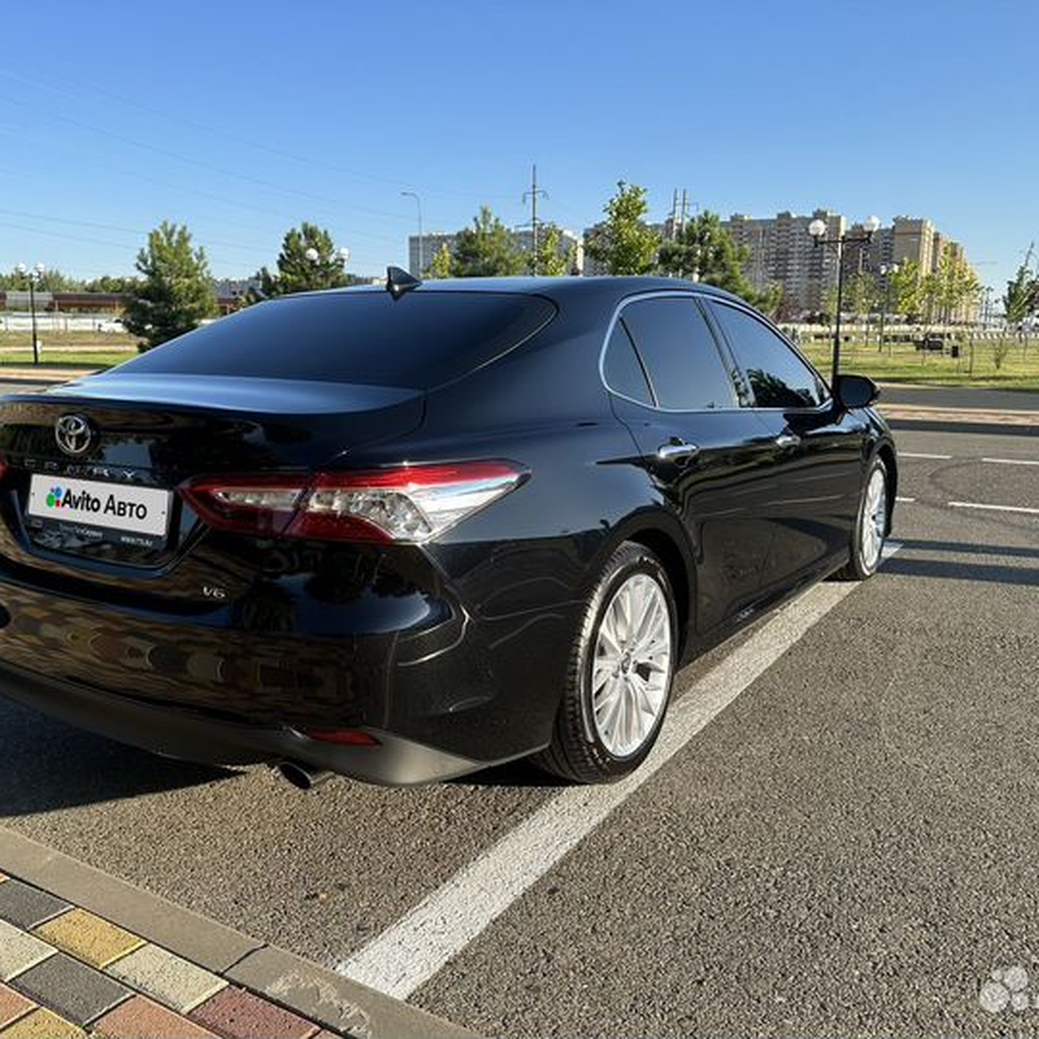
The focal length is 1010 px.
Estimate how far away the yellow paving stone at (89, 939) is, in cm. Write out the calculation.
Edges: (36, 931), (143, 943)
True size ≈ 24.8 cm
Size in the image = √((143 - 36)² + (943 - 931)²) = 108 px
Depth = focal length × true size / size in the image = 1010 × 24.8 / 108 = 231.9 cm
